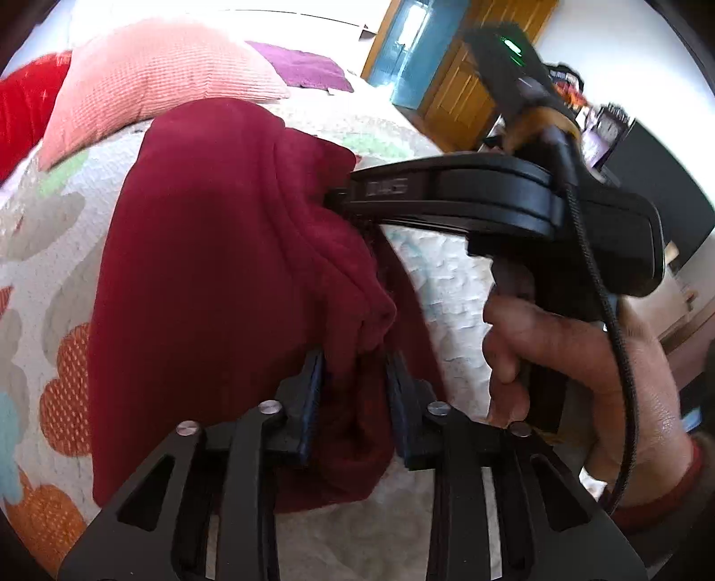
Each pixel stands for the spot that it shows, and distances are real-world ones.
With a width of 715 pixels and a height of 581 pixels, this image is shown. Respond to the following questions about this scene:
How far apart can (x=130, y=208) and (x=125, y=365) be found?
0.246ft

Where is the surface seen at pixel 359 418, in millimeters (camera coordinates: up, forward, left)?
(-57, 115, -3)

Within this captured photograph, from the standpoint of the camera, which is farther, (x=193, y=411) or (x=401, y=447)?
(x=193, y=411)

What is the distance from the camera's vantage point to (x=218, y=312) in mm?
109

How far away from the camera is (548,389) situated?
0.091 meters

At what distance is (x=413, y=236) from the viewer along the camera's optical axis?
26.3cm

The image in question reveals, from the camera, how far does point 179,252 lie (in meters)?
0.106

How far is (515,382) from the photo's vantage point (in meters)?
0.102

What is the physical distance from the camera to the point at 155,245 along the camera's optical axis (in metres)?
0.101

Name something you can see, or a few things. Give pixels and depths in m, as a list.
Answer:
- wooden door (464, 75): 1.836 m
- quilted bed cover (447, 286): 0.242 m
- dark red garment (214, 277): 0.111 m

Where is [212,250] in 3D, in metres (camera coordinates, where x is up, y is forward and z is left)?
(0.019, 0.114, 0.064)

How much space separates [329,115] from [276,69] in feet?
0.821

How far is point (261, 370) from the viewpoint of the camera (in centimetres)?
11.1

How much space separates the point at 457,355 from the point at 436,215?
0.158m

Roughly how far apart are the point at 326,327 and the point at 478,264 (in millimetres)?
216

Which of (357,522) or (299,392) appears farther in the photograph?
(357,522)

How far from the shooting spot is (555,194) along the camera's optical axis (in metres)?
0.061

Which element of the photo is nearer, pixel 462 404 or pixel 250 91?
pixel 462 404
